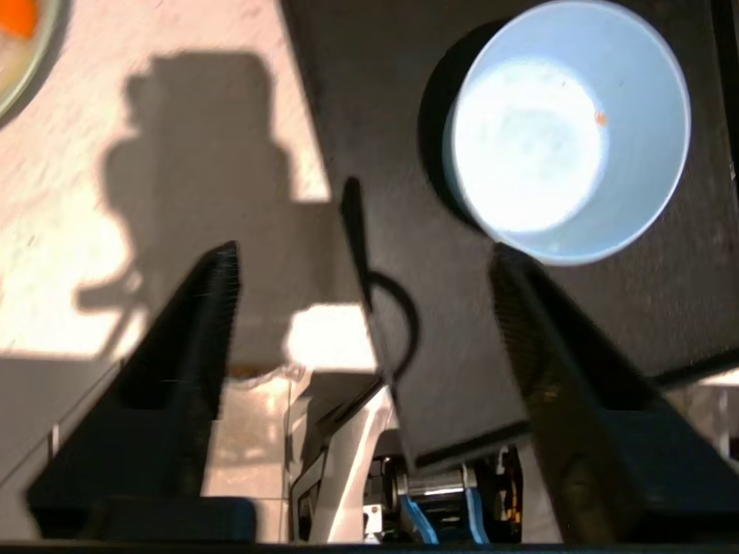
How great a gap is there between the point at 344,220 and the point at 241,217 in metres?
0.06

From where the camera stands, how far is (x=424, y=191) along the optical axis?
0.29m

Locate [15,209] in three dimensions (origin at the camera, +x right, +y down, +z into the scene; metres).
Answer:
(-0.183, -0.035, 0.242)

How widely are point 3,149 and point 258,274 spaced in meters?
0.14

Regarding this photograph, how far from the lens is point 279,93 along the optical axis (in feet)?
0.87

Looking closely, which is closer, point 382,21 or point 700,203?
point 382,21

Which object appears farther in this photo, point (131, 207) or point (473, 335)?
point (473, 335)

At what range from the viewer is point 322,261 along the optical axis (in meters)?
0.28

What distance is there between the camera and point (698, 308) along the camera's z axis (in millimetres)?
332

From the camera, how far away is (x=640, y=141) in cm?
27.5

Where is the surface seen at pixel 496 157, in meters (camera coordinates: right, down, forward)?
(0.069, -0.066, 0.286)

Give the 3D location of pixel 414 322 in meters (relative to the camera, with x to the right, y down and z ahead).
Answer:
(0.025, 0.026, 0.293)

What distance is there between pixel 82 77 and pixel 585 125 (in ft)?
0.89

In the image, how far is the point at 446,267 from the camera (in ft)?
0.96

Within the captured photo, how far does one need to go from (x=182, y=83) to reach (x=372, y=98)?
0.10 metres

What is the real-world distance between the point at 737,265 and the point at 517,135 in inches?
6.67

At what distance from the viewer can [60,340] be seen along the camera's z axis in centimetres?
25.5

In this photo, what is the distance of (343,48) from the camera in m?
0.27

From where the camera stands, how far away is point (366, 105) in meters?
0.27

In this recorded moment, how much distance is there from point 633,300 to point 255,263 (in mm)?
229

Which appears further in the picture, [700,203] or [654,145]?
[700,203]
